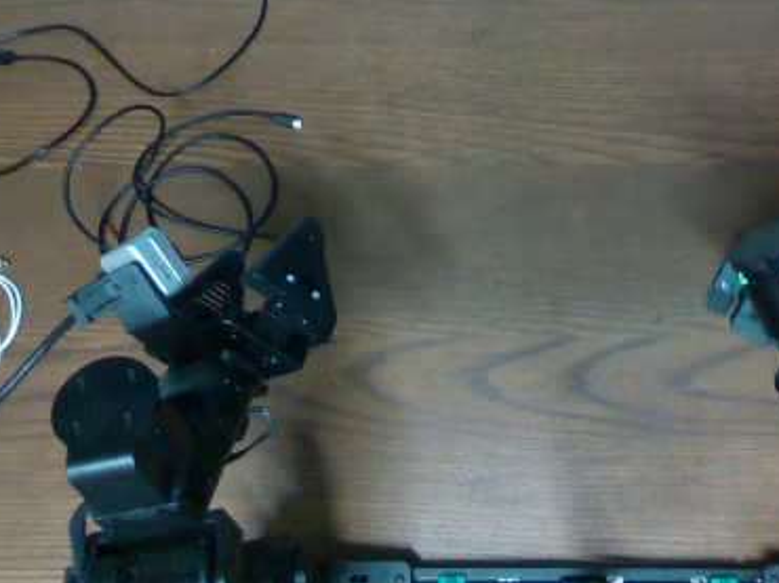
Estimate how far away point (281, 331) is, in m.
0.636
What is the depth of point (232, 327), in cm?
59.5
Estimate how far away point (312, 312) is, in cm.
61.5
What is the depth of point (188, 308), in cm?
63.3
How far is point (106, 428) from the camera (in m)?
0.502
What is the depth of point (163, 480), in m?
0.526
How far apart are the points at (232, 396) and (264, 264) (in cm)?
8.5
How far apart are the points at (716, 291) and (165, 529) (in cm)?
41.9
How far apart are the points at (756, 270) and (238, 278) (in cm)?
37.5
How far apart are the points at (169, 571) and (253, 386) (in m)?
0.131
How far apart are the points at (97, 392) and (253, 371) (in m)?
0.120
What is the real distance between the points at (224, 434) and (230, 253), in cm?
16.4
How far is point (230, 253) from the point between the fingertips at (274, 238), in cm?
4.6
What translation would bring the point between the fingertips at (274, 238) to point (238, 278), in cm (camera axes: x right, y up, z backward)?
-3.2, -3.0, -2.3
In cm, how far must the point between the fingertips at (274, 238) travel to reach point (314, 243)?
5.3
